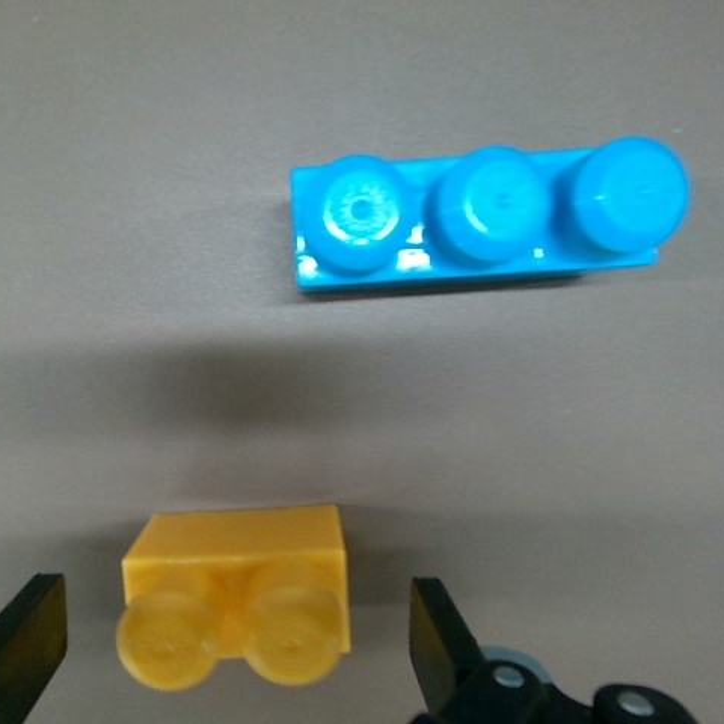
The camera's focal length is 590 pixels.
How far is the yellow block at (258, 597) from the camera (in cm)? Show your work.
Real span ≈ 5.8 cm
Endpoints: (127, 604), (345, 593)
Span in the image = √((345 − 127)² + (604 − 593)²) = 218 px
Distance from the camera = focal length × real span / span in the image = 590 × 5.8 / 218 = 15.7 cm
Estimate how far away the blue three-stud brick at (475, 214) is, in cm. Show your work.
Real span ≈ 9.1 cm
Endpoints: (294, 226), (687, 200)
Span in the image = √((687 − 294)² + (226 − 200)²) = 394 px
Distance from the camera = focal length × real span / span in the image = 590 × 9.1 / 394 = 13.6 cm
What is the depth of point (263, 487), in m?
0.197
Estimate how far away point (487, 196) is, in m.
0.136
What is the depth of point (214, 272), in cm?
19.1
